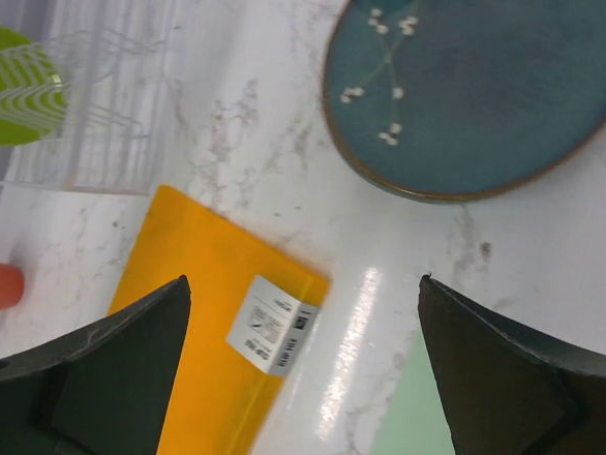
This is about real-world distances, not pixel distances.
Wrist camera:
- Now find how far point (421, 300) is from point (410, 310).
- 178 millimetres.
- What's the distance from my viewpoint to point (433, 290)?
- 131 millimetres.
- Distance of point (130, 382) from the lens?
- 100 millimetres.
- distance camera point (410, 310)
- 314 millimetres.
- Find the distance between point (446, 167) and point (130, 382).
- 253 millimetres.
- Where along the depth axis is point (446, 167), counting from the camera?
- 289 millimetres.
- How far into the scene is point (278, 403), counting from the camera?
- 358 millimetres.
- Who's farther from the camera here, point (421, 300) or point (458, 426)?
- Point (421, 300).
